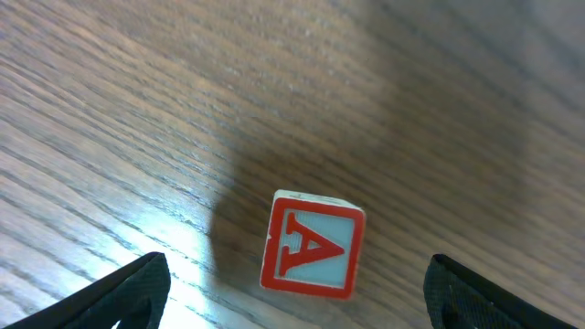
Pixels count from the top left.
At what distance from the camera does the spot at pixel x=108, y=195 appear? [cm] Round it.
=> 12
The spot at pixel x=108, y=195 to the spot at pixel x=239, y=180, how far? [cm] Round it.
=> 5
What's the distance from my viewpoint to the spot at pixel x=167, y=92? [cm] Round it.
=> 12
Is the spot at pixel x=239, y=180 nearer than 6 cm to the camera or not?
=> nope
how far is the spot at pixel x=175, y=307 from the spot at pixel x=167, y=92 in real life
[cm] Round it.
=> 9
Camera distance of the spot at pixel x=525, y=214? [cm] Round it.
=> 13
